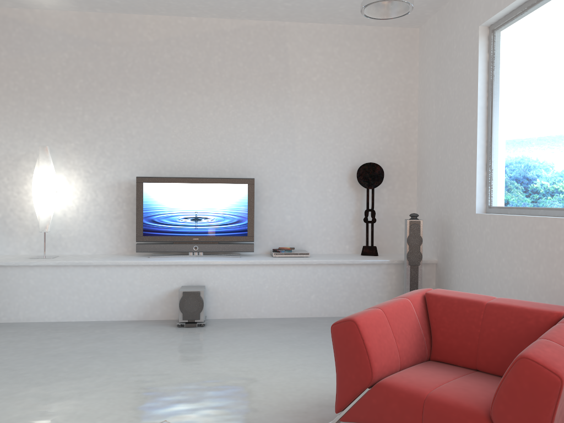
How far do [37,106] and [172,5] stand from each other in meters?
1.96

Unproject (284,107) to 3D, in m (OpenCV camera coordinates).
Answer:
(0.03, -1.28, 6.01)

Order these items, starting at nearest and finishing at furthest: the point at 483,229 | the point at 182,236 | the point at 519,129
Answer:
the point at 519,129 → the point at 483,229 → the point at 182,236

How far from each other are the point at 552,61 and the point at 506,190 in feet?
3.81

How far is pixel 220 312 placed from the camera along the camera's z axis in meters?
5.37

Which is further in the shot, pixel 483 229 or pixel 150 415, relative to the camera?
pixel 483 229

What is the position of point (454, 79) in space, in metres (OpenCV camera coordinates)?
(1.83, -1.41, 5.21)

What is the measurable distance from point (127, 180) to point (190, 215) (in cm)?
89

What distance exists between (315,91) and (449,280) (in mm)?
2743

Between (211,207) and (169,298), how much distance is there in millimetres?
1133

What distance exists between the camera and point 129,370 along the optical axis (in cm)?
372

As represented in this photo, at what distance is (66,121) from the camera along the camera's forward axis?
5.73 metres

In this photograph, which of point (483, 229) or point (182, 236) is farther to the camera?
point (182, 236)

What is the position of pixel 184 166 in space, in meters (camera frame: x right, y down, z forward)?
(-1.18, -0.55, 5.89)

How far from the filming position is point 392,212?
20.3ft

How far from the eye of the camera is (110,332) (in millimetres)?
4791

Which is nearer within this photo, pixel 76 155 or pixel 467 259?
pixel 467 259

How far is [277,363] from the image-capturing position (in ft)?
12.9

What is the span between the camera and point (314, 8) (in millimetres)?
5566

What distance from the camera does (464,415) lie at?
7.11ft

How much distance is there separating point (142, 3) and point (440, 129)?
11.9 ft

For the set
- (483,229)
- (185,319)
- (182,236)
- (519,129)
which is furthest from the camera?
(182,236)

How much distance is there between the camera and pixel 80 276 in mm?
5204
